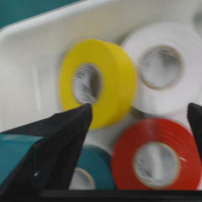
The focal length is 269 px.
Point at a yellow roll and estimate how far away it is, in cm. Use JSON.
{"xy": [110, 80], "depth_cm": 19.0}
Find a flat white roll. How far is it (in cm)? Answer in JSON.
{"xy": [177, 80], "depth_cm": 19.6}
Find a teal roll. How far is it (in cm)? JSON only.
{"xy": [94, 168], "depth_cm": 21.6}
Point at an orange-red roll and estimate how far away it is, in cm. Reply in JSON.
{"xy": [158, 158], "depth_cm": 22.0}
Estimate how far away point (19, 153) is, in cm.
9.2
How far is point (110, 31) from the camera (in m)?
0.23
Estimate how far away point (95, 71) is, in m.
0.20
